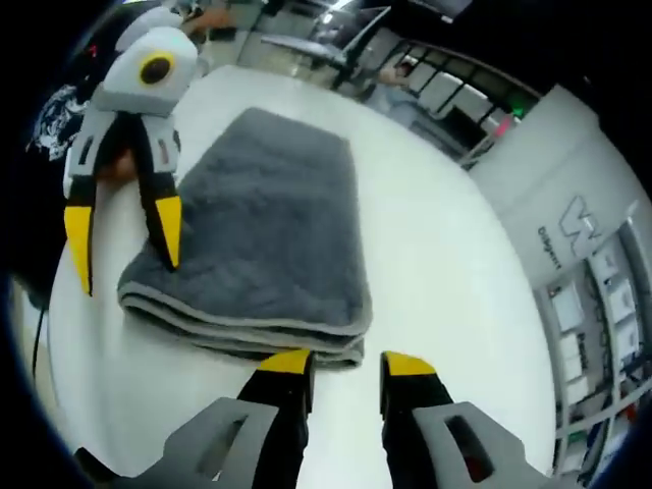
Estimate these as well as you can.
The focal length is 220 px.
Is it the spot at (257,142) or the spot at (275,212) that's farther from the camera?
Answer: The spot at (257,142) is deeper.
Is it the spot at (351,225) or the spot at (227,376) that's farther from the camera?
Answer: The spot at (351,225) is deeper.
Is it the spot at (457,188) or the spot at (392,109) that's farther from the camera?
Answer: The spot at (392,109) is deeper.
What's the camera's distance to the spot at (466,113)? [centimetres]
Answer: Approximately 260.7 centimetres.
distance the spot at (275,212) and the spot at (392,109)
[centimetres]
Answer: Somewhere around 251.2 centimetres.
